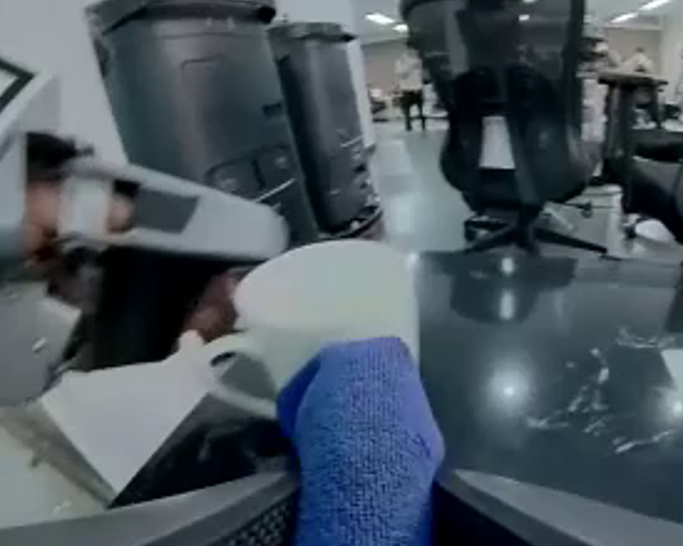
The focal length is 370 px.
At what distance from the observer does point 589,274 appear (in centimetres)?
27.4

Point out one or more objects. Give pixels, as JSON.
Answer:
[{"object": "mug", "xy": [324, 304]}]

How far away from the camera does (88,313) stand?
0.168 m

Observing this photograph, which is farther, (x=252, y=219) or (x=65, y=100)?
(x=65, y=100)

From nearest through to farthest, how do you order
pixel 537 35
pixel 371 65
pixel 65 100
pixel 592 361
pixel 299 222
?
pixel 592 361 → pixel 65 100 → pixel 537 35 → pixel 299 222 → pixel 371 65

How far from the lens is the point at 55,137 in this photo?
0.128 metres

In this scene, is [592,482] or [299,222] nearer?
[592,482]

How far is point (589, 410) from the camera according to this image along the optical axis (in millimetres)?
166

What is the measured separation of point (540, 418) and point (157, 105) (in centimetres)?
89.9

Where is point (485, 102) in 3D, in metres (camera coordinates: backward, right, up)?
(-0.984, 0.406, 0.497)

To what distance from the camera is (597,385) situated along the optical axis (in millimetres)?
178

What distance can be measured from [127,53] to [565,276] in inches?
35.90

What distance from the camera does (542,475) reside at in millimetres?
143

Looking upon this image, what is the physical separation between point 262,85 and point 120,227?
0.994 meters

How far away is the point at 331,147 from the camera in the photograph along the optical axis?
1579 millimetres

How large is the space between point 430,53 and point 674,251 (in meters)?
1.266

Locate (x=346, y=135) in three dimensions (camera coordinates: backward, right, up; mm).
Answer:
(-1677, 17, 635)

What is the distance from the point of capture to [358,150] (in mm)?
1797
